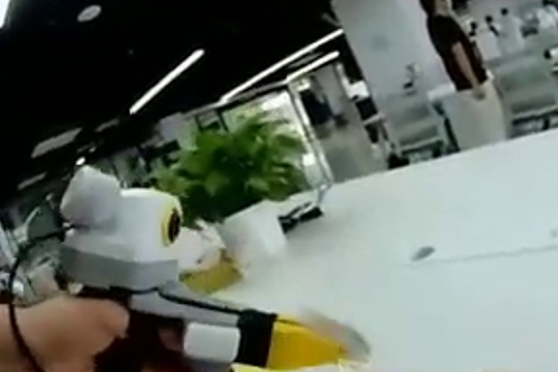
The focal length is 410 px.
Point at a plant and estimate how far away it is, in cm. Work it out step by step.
Pixel: (237, 167)
Edge pixels: (217, 131), (245, 207)
Size in pixels = sqrt((245 - 217)**2 + (207 - 131)**2) = 81 px
True size ~ 18.1 cm
Distance from the camera = focal length * true size / size in pixels = 410 * 18.1 / 81 = 91.6 cm
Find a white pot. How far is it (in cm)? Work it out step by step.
Pixel: (254, 239)
Edge pixels: (227, 246), (280, 224)
Size in pixels = sqrt((280 - 227)**2 + (246 - 224)**2) = 57 px
True size ~ 13.5 cm
Distance from the camera = focal length * true size / size in pixels = 410 * 13.5 / 57 = 97.1 cm
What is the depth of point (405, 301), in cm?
50.2
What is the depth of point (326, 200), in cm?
126.5
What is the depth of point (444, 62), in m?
2.557
